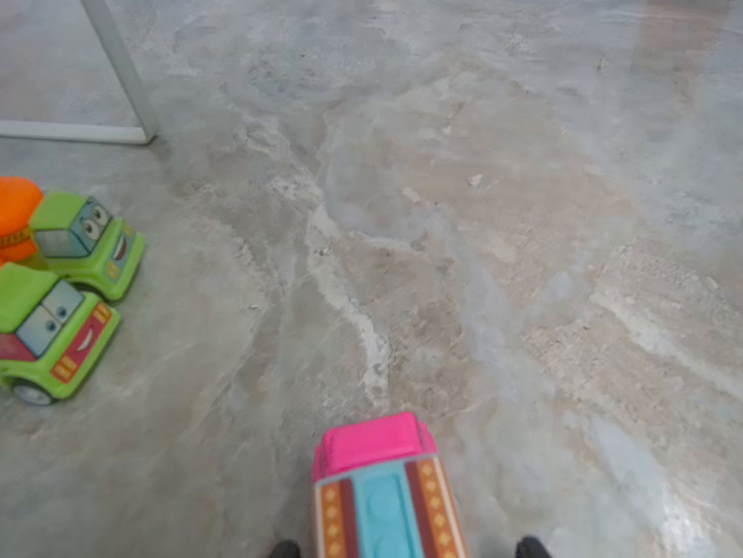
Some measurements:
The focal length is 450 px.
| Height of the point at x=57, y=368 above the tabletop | 0.019 m |
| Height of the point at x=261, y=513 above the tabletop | 0.000 m |
